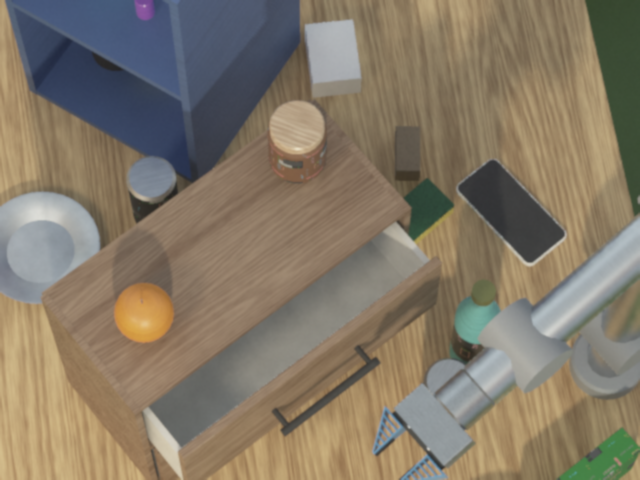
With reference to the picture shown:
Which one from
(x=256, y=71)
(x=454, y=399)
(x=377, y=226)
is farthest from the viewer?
(x=256, y=71)

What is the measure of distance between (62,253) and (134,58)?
335 millimetres

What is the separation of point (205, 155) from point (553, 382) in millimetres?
564

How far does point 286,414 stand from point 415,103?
57.9 centimetres

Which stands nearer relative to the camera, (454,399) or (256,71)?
(454,399)

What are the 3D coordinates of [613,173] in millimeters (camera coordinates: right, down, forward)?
(410, -93, 3024)

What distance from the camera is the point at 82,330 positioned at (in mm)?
2591

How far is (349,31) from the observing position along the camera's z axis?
3.055m

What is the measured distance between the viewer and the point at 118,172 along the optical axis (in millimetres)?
3023

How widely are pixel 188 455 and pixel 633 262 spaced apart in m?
0.566

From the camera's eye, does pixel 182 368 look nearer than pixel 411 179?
Yes

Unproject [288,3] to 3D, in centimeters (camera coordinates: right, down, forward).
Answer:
(-4.3, -32.1, 294.0)

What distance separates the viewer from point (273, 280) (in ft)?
8.581

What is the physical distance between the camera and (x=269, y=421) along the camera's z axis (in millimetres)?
2669

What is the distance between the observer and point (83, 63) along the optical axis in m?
3.073

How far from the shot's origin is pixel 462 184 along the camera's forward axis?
3.008m

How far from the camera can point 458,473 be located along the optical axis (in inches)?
112.60
